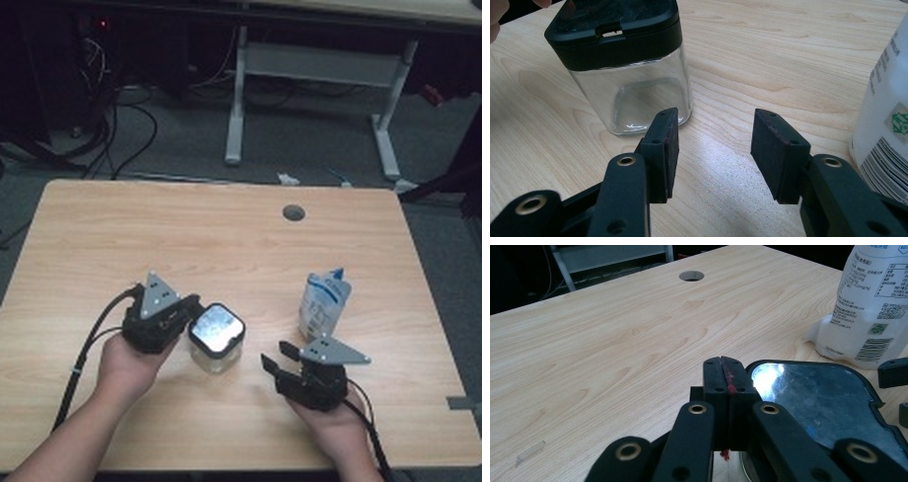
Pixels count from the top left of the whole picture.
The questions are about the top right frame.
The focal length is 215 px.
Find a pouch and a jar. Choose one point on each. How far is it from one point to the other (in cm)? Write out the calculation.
Pouch: at (889, 113), depth: about 9.1 cm
Jar: at (623, 63), depth: about 11.8 cm
Gap in the image plane: about 12.7 cm
Depth gap = 11.8 - 9.1 = 2.7 cm
Distance = sqrt(gap in the image plane^2 + depth gap^2) = sqrt(12.7^2 + 2.7^2) = 13.0 cm
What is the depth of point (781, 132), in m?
0.082
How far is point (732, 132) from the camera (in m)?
0.163
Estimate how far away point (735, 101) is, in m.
0.185
